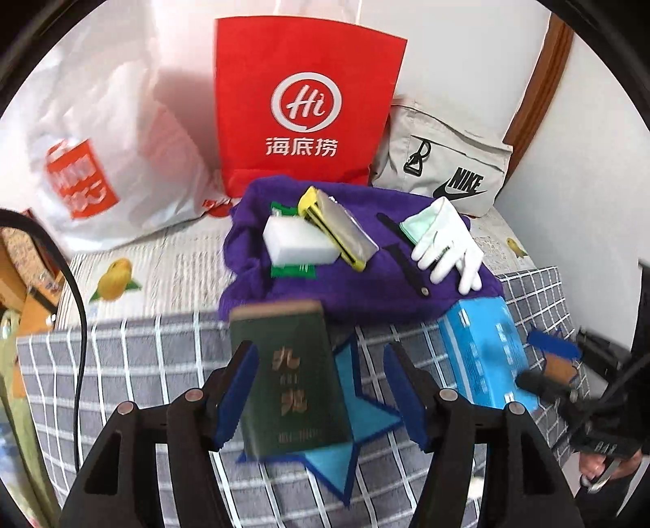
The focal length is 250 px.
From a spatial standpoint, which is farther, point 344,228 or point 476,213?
point 476,213

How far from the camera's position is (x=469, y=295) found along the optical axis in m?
0.306

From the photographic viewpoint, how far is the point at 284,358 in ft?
0.582

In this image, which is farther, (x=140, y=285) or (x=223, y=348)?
(x=140, y=285)

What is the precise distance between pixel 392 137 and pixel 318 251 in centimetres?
24.4

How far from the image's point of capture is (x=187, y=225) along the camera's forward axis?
312mm

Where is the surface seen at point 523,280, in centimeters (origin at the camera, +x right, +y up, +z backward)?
(38.1, 0.4, -35.4)

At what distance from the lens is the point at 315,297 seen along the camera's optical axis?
0.766 ft

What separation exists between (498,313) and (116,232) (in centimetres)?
48.4

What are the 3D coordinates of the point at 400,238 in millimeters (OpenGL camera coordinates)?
(120, 66, -359)

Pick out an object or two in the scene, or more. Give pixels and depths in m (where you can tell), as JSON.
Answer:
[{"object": "red paper bag", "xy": [305, 106], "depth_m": 0.251}, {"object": "clear bag", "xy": [341, 231]}, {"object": "grey Nike bag", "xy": [442, 171], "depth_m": 0.358}, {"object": "white sponge", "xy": [298, 240], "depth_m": 0.261}, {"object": "white plastic bag", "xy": [101, 154]}, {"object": "grey checked cloth", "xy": [142, 365], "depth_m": 0.191}]

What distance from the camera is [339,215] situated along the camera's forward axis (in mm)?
282

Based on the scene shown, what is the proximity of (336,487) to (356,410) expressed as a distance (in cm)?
8.2

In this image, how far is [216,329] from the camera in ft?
0.745

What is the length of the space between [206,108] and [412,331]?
46.8 centimetres

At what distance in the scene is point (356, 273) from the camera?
306mm

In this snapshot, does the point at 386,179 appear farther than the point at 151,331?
Yes

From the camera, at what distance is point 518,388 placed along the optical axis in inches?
7.45
